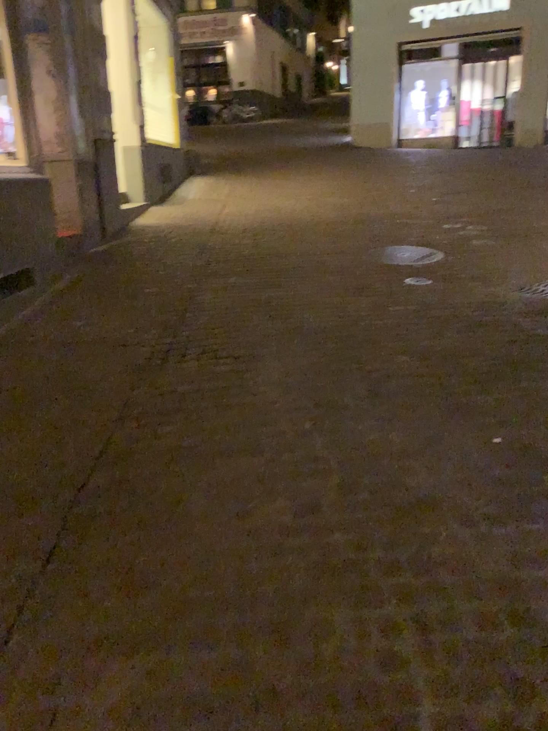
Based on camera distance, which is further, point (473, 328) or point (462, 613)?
point (473, 328)

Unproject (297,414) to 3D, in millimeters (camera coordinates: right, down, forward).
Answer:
(112, 263, 2803)

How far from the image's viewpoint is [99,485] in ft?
7.65

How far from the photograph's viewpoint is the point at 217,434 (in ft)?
8.75

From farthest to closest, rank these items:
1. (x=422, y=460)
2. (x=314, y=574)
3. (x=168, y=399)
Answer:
(x=168, y=399), (x=422, y=460), (x=314, y=574)

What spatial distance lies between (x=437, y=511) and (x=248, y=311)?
7.78ft

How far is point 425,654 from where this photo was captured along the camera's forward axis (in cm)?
156

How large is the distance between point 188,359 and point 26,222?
6.61 ft

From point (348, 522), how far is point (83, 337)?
2360 mm

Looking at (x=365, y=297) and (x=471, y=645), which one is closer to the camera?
(x=471, y=645)

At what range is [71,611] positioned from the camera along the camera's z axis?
1.74 meters

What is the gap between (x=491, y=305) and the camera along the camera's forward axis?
163 inches

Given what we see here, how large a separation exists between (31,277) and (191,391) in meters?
2.36

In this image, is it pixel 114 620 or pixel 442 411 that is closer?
pixel 114 620

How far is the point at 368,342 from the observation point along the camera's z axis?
141 inches

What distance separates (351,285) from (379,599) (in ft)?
10.6

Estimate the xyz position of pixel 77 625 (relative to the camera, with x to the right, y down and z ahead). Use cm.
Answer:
(-55, 75, 169)

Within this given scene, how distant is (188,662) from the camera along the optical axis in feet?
5.12

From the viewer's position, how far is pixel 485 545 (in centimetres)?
196

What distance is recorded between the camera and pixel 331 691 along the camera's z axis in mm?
1462

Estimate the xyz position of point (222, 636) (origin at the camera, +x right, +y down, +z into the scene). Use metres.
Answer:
(-0.14, 0.76, 1.63)

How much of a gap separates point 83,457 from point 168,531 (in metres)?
0.67

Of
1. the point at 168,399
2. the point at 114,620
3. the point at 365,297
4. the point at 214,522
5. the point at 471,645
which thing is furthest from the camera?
the point at 365,297
